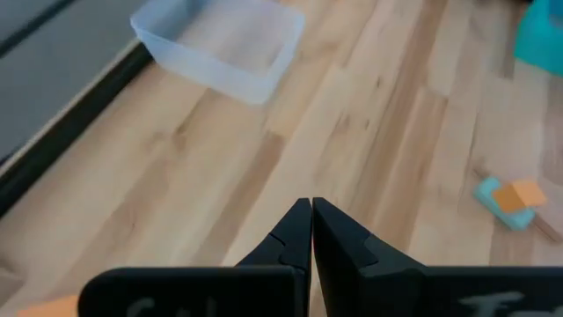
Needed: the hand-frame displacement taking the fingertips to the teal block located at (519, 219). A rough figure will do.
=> Right by 260 mm, down by 118 mm, forward by 187 mm.
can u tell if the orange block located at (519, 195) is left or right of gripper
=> Right.
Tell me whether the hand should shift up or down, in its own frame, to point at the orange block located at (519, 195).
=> Down.
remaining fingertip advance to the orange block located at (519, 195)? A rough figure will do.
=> Around 178 mm.
